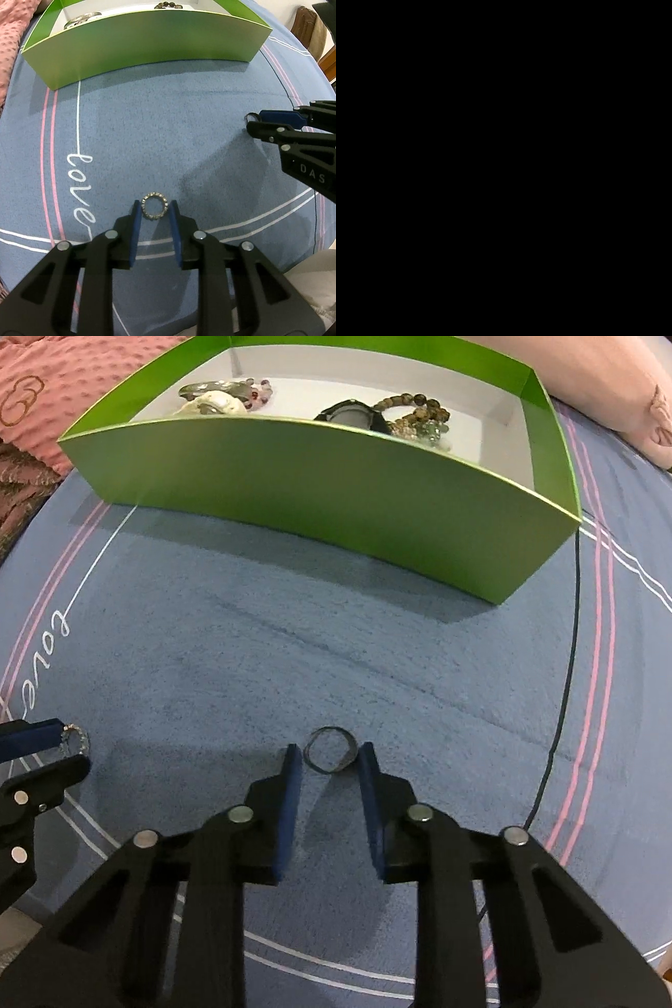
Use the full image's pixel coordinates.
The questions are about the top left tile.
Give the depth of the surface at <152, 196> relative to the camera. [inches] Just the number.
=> 5.2
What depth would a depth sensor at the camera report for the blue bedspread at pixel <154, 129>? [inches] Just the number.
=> 5.6
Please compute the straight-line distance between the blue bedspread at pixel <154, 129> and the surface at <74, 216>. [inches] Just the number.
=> 4.3
